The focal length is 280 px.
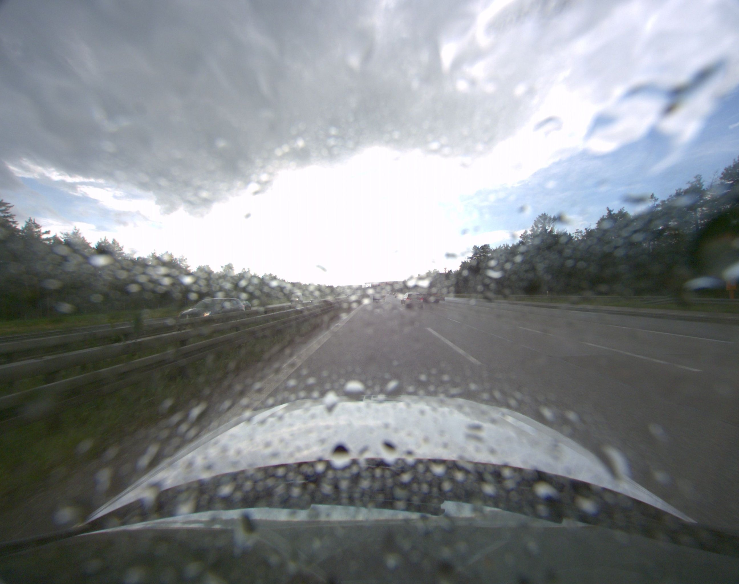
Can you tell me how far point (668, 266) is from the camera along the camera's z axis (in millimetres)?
32053

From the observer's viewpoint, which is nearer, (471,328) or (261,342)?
(261,342)

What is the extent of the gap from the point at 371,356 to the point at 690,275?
44.0 metres

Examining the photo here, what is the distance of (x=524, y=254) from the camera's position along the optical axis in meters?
58.1

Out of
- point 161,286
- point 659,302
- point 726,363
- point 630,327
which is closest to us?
point 726,363

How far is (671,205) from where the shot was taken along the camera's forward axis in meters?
30.9

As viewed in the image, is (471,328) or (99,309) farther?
(99,309)

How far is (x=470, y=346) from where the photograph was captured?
7.21m

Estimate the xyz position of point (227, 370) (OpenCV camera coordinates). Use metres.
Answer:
(-2.78, 1.49, 5.21)

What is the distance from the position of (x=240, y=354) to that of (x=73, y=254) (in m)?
59.8

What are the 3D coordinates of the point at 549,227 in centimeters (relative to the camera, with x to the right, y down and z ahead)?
(3557, -1264, 5628)

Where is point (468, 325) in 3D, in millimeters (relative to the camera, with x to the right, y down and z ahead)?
(3799, 1410, 11195)

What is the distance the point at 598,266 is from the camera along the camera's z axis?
48.3m

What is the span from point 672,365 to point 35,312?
206ft

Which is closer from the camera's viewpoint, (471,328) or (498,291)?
(471,328)

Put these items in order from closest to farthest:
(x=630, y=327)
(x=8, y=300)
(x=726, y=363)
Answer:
(x=726, y=363), (x=630, y=327), (x=8, y=300)

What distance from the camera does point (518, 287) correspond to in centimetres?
6008

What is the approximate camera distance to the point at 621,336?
8.29m

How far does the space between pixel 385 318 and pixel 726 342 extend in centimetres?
1178

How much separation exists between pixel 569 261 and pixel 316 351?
52.0 meters

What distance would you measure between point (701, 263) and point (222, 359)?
135ft

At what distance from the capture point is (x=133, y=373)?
3615 mm

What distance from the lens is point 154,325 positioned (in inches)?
282
